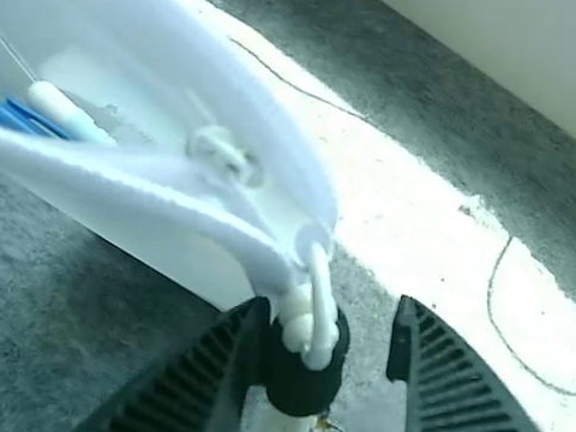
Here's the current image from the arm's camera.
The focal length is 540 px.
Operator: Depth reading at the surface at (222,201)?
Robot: Around 13.3 cm.
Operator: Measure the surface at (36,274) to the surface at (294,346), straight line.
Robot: Around 20.2 cm.
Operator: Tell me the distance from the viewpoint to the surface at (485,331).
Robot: Around 30.3 cm.
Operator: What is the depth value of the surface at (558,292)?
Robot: Around 32.7 cm.
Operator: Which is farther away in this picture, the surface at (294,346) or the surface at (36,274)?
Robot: The surface at (36,274).
